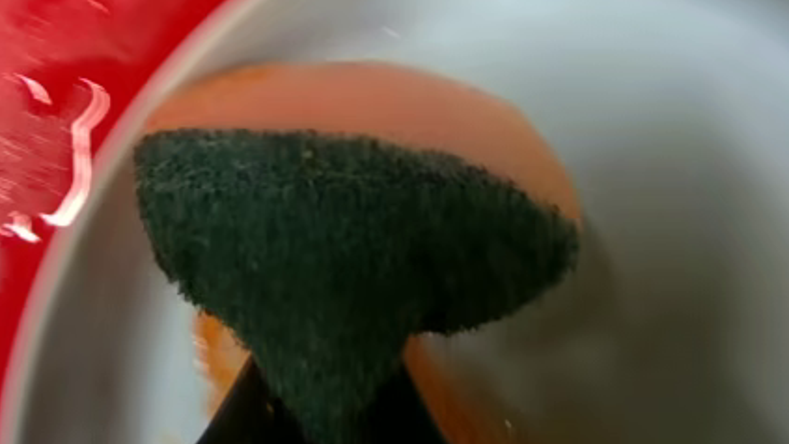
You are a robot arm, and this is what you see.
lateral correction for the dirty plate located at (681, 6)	6 cm right
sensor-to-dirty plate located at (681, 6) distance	11 cm
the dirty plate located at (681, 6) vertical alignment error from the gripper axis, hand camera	5 cm up
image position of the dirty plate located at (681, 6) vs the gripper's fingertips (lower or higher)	higher
